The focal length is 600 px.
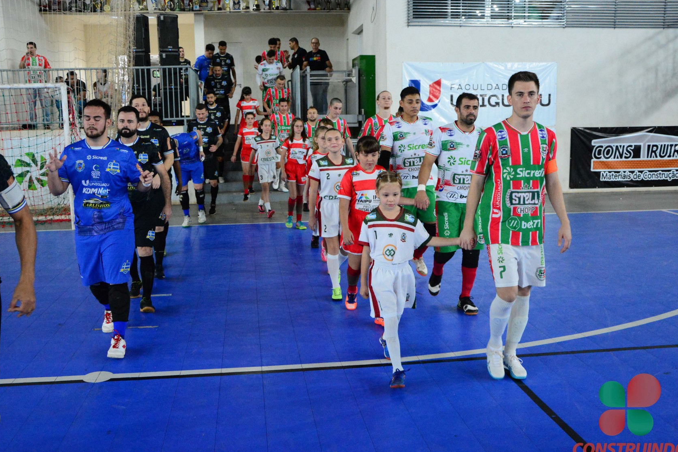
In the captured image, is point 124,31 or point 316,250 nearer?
point 316,250

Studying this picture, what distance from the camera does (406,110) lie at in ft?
21.8

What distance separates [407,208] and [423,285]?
1169 millimetres

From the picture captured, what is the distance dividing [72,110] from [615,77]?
1329 centimetres

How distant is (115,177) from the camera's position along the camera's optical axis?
4.80 metres

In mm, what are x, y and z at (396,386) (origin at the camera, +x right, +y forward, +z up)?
(409, 4278, -1147)

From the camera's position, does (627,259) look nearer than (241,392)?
No

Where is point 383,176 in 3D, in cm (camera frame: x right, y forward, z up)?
(34, 452, 37)

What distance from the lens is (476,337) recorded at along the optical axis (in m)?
5.35

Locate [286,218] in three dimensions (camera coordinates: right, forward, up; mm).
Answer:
(-1064, 12012, 141)

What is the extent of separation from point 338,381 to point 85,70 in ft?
37.9

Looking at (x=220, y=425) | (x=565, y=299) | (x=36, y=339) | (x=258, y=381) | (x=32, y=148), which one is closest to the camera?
(x=220, y=425)

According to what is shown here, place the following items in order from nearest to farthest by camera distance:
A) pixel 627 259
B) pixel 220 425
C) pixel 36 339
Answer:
pixel 220 425, pixel 36 339, pixel 627 259

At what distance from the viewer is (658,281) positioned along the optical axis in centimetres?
701

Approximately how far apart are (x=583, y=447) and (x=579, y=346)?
67.8 inches

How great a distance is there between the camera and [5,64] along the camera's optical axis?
1605cm

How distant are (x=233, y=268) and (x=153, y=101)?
783 cm

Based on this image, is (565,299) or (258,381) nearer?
(258,381)

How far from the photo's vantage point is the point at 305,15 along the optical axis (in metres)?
19.9

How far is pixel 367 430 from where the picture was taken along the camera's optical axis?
372 cm

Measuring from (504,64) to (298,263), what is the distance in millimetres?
9109

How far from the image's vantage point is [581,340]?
5.20 m

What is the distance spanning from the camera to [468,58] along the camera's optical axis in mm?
14638
